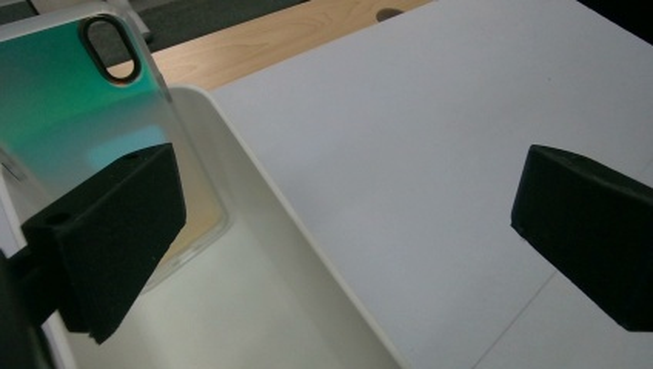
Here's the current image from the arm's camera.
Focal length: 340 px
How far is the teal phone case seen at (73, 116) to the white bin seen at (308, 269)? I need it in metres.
0.132 metres
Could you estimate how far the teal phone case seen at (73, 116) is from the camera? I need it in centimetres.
15.4 centimetres
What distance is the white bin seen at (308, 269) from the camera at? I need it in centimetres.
16.5 centimetres
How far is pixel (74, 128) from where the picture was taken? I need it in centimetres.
15.8 centimetres
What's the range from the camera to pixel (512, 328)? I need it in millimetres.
227 millimetres
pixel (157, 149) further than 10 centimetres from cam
No
